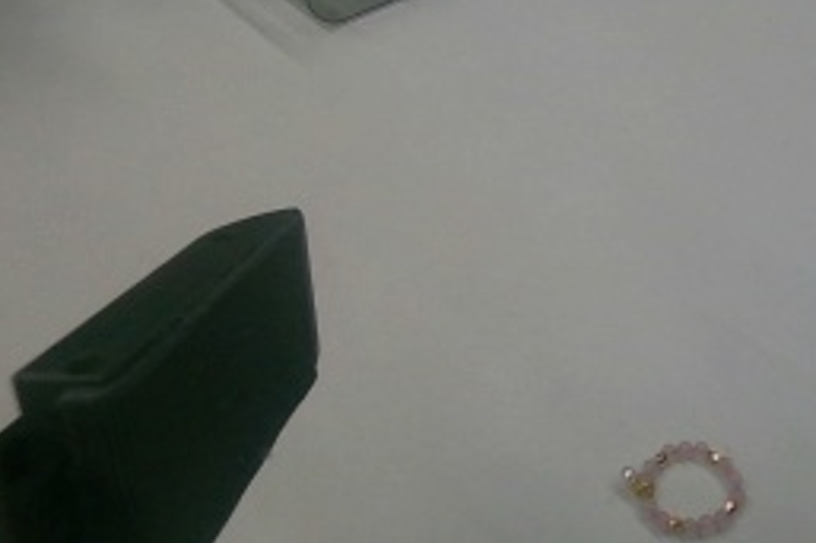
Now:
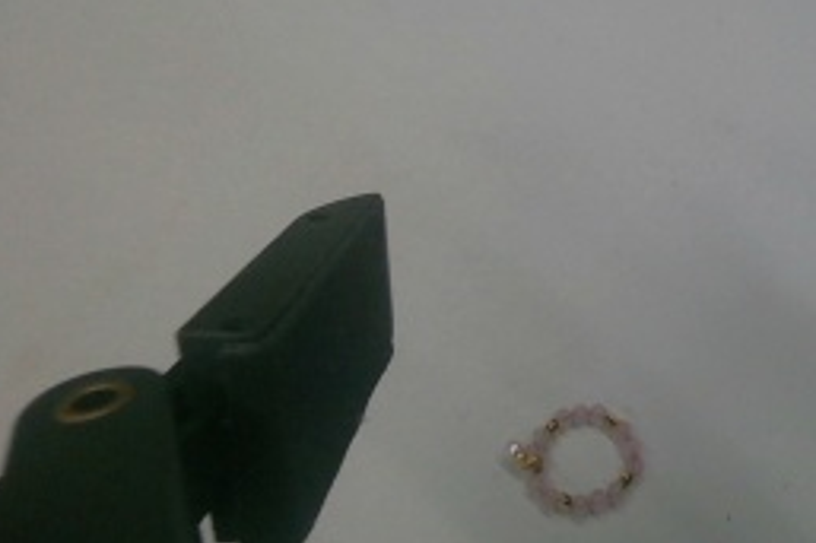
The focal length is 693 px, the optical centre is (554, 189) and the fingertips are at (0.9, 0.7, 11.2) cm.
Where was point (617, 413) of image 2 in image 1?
[718, 450]
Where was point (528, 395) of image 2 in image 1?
[636, 430]
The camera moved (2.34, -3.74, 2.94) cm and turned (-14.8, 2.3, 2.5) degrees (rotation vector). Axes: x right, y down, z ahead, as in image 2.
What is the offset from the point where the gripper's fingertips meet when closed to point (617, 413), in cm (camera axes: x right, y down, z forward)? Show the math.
Match in image 1: (718, 450)
Lens distortion: small
Corrected for the turn = (718, 450) rotated by (14.8, -2.3, -2.5) degrees = (687, 252)
Disparity in y = 252 - 413 = -161 px
Pixels from centre = 252 - 189 = 63 px
Depth = (focal length × move down - pixels from centre × move ahead) / disparity = (693 × (-3.74) - 63 × 2.94) / (-161) = (-2591.82 - 185.22) / (-161) = -2777.04 / (-161) = 17.2 cm
Right of the camera = (x - centre x) × depth / focal length = (617 - 554) × 17.2 / 693 = 1.6 cm
Down from the camera = (y - centre y) × depth / focal length = (413 - 189) × 17.2 / 693 = 5.6 cm
Offset = (right, down, depth) - fingertips = (1.6, 5.6, 17.2) - (0.9, 0.7, 11.2) = (0.7, 4.9, 6.0) cm
Between the fingers? no
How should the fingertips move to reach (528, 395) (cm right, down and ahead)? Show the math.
Match in image 1: (636, 430)
Lens distortion: small
Corrected for the turn = (636, 430) rotated by (14.8, -2.3, -2.5) degrees = (610, 239)
Disparity in y = 239 - 395 = -156 px
Pixels from centre = 239 - 189 = 50 px
Depth = (focal length × move down - pixels from centre × move ahead) / disparity = (693 × (-3.74) - 50 × 2.94) / (-156) = (-2591.82 - 147) / (-156) = -2738.82 / (-156) = 17.6 cm
Right of the camera = (x - centre x) × depth / focal length = (528 - 554) × 17.6 / 693 = -0.7 cm
Down from the camera = (y - centre y) × depth / focal length = (395 - 189) × 17.6 / 693 = 5.2 cm
Offset = (right, down, depth) - fingertips = (-0.7, 5.2, 17.6) - (0.9, 0.7, 11.2) = (-1.6, 4.5, 6.4) cm
Between the fingers? no
